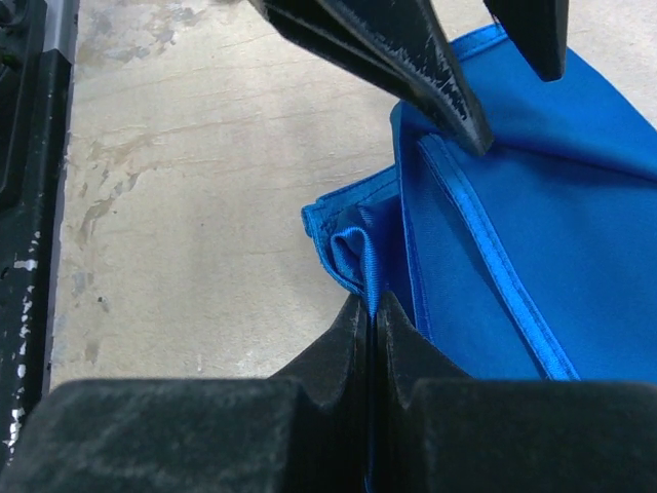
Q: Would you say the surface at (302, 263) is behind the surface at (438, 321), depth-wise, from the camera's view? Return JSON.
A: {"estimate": true}
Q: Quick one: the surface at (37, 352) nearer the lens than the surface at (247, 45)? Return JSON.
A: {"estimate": true}
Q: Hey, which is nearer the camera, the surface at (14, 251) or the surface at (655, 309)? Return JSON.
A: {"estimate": "surface at (655, 309)"}
